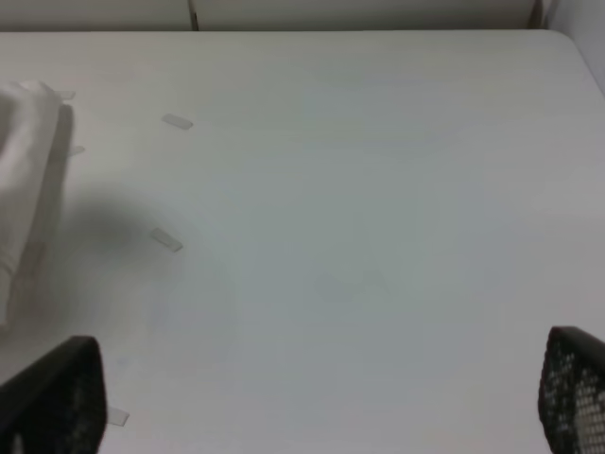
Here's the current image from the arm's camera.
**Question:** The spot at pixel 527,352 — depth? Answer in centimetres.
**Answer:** ~39.4 centimetres

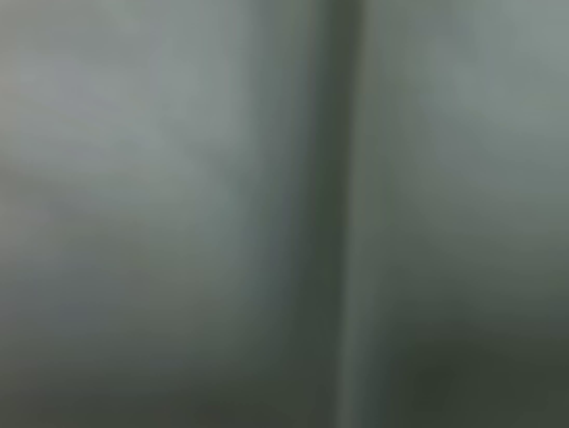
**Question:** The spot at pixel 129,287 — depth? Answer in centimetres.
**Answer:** ~13.9 centimetres

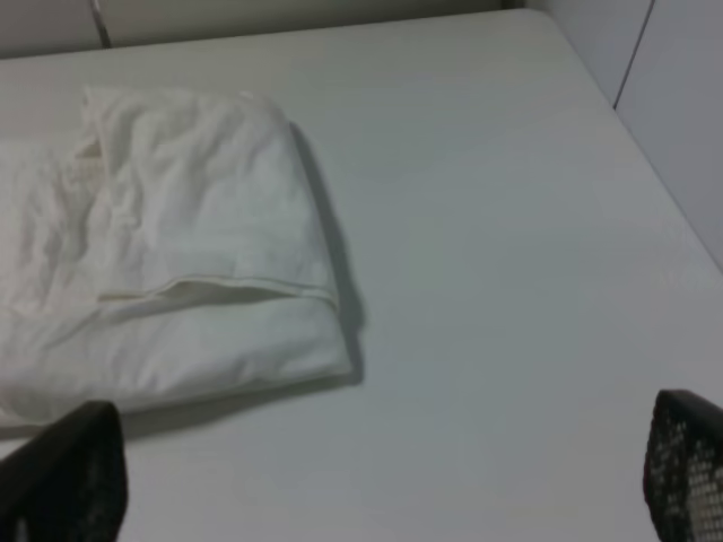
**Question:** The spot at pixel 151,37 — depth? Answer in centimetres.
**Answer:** ~67.7 centimetres

